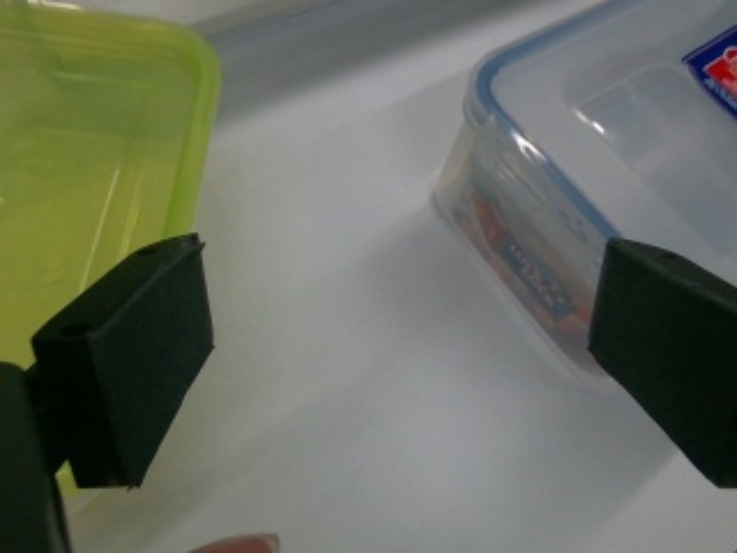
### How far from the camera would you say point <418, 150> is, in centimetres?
23.0 centimetres.

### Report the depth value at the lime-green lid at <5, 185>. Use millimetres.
188 millimetres.

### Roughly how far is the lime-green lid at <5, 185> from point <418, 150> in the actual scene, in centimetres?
16.7 centimetres.

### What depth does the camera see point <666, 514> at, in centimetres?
17.9 centimetres.

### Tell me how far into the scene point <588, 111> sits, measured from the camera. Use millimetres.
157 millimetres.

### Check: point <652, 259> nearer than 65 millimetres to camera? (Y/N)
N.

